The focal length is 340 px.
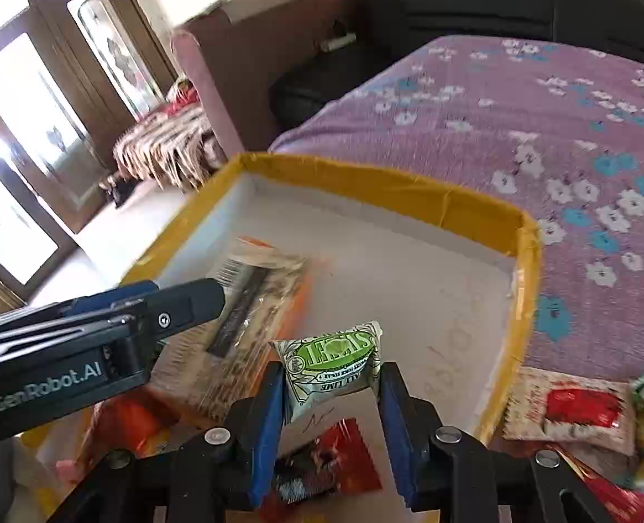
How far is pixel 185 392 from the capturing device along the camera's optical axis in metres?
0.15

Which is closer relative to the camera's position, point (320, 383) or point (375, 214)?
point (320, 383)

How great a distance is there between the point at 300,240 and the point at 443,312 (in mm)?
109

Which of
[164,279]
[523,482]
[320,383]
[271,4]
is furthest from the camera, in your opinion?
[271,4]

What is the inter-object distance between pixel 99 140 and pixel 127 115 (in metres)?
0.33

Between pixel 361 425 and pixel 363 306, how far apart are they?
67 mm

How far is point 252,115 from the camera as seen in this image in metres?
1.23

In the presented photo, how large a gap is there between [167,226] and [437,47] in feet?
1.59

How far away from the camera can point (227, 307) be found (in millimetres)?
182

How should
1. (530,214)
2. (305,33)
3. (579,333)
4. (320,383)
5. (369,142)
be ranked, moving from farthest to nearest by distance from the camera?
(305,33) > (369,142) > (530,214) > (579,333) > (320,383)

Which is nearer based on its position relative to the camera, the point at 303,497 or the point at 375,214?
the point at 303,497

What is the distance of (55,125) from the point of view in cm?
196.8

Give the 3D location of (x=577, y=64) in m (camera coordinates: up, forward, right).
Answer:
(0.291, 0.323, 0.359)

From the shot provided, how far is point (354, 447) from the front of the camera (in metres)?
0.13

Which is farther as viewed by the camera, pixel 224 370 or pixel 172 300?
pixel 224 370

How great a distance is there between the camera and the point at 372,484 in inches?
4.98

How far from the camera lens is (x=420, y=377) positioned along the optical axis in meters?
0.16

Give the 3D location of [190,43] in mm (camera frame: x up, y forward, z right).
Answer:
(750, 926, -447)

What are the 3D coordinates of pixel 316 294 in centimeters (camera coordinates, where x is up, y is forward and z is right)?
(-2.0, 20.5, -0.3)

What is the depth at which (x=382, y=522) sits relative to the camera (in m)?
0.12

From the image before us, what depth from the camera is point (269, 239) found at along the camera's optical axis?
245 millimetres

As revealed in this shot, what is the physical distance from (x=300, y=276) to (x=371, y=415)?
3.22 inches

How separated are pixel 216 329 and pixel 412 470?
0.13m
